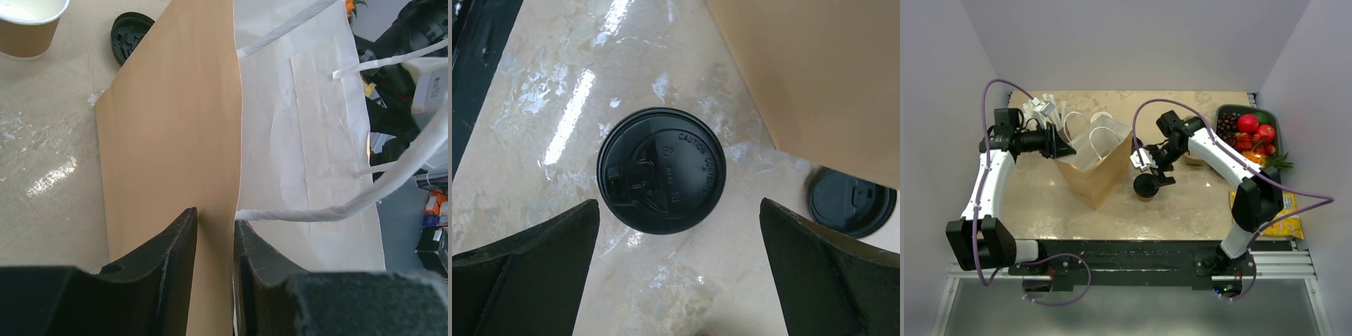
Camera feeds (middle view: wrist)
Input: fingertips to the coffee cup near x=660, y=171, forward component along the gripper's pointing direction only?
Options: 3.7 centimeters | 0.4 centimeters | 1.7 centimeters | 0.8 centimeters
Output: 3.7 centimeters
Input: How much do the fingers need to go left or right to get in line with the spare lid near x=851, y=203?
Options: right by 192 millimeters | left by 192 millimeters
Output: right by 192 millimeters
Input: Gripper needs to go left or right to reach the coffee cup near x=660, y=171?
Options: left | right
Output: left
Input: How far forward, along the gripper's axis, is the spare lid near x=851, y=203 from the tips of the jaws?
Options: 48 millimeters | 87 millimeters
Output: 87 millimeters
